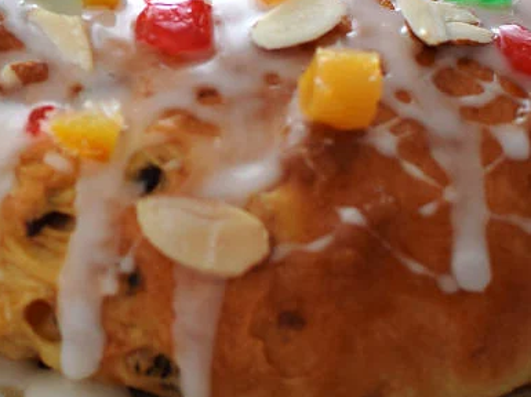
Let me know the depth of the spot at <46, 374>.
Its depth is about 0.363 metres.
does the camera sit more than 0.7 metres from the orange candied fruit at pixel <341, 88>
No.
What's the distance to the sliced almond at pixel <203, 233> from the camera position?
That's 0.346 metres.
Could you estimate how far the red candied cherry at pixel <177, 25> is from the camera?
It's roughly 0.361 metres from the lens.
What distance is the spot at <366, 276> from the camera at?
I'd say 0.347 metres.
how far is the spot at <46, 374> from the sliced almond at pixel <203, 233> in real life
It comes to 0.038 metres.
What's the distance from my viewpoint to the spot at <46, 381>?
0.361 metres or so.
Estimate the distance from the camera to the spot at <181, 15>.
The spot at <181, 15> sits about 0.362 metres away.
